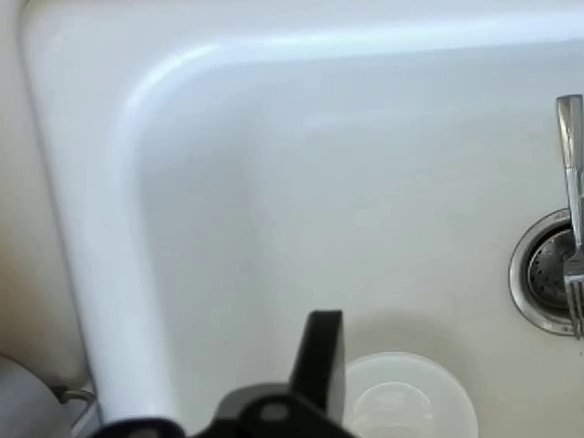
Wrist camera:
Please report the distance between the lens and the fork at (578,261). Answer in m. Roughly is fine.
0.56
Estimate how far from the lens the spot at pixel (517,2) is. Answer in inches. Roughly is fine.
14
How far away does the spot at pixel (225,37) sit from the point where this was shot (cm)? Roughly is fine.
37
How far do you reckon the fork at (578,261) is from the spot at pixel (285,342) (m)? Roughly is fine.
0.24
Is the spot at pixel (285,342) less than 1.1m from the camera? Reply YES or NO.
YES.
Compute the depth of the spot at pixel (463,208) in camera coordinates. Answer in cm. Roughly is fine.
56
